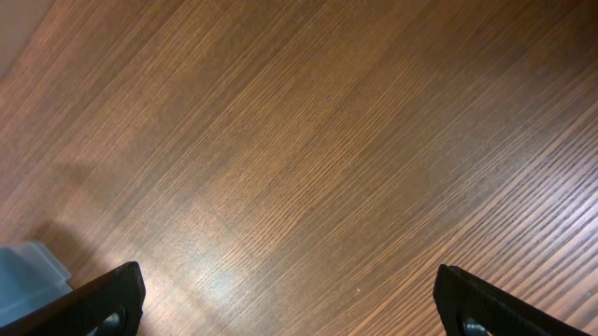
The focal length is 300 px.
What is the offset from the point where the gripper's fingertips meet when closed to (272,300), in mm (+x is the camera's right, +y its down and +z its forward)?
(-26, 110, 233)

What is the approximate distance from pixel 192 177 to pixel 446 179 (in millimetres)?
264

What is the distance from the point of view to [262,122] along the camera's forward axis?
0.320 meters

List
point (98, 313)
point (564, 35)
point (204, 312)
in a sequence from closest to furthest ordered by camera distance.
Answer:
point (98, 313) → point (564, 35) → point (204, 312)

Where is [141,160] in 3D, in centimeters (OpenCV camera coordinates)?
(-17.6, -0.8, 34.3)

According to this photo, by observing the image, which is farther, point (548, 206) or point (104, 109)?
point (104, 109)

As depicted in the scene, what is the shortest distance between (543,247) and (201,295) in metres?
0.352

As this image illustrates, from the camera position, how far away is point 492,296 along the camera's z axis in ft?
0.232

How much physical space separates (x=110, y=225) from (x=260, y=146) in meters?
0.204

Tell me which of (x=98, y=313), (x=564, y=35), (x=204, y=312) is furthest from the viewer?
(x=204, y=312)

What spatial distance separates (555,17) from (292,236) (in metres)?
0.323

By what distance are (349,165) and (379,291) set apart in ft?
0.437

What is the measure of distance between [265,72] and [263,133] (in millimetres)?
64

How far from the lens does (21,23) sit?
352 mm

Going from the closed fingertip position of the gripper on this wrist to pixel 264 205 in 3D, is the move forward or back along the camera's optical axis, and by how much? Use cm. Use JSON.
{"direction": "forward", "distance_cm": 22.9}

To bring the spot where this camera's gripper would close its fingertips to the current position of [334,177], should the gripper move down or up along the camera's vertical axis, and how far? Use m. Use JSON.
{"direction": "up", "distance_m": 0.024}

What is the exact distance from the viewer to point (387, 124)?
0.301 meters

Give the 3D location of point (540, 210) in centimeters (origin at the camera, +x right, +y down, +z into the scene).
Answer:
(23.1, 4.1, 28.4)

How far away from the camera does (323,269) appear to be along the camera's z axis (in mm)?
318

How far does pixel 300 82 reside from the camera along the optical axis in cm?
31.2

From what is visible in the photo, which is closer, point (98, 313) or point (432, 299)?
point (98, 313)

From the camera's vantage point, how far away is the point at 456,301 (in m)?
0.084

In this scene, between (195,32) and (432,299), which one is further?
(195,32)

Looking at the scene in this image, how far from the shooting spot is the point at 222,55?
0.323m

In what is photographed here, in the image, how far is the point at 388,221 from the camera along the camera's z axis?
12.03 inches

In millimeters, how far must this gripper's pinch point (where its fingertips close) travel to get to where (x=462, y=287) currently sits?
47

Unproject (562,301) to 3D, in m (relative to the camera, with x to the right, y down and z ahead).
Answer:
(0.253, 0.128, 0.285)
